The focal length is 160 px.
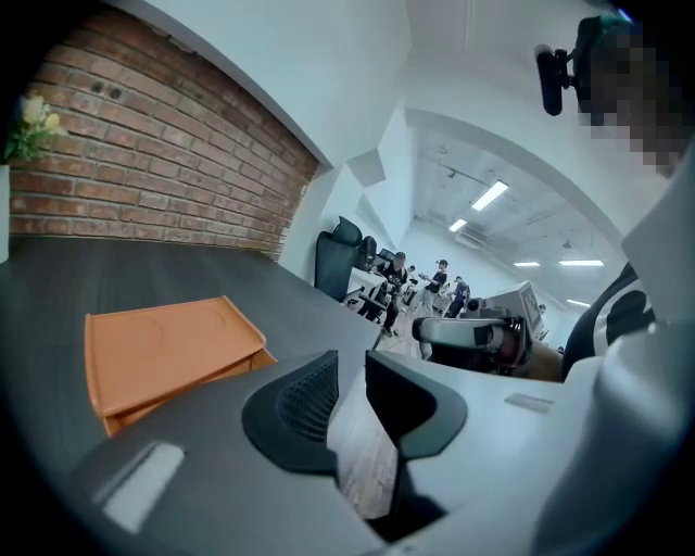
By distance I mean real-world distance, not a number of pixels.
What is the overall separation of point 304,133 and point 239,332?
0.86 meters

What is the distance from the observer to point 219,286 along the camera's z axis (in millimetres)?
416

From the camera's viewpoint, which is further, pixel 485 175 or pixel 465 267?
pixel 465 267

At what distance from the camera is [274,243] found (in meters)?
0.99

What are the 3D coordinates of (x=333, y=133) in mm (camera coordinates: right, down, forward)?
(-87, -794, 745)

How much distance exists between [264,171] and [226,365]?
85.9 centimetres

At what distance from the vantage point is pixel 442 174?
262.3 cm

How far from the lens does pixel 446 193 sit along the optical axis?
3.19 meters

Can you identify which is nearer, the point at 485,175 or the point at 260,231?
the point at 260,231

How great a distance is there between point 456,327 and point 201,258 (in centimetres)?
74.6

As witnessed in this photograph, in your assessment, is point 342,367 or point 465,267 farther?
point 465,267

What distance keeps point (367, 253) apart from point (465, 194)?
2.79 meters

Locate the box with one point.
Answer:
(167,349)

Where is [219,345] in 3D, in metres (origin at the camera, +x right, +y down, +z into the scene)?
(-0.185, 0.101, 0.188)

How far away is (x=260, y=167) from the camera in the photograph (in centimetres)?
65.5

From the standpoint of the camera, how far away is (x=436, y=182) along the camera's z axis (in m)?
3.01

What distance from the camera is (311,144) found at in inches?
28.38

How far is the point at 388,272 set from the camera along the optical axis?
2434mm
